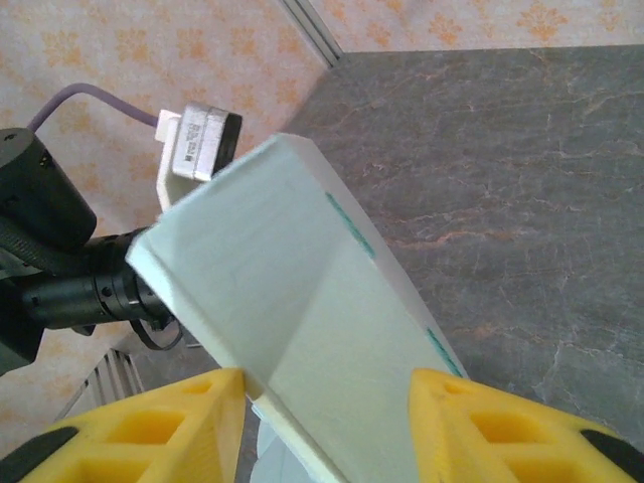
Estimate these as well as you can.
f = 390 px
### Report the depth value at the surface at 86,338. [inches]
Close to 28.5 in.

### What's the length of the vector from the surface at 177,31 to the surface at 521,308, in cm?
About 65.0 cm apart.

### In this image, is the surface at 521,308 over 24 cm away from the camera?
yes

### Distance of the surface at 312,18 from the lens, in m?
It's 0.738 m away.

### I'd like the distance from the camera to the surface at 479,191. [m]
Estimated at 0.434 m.

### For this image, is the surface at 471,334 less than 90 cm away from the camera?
yes

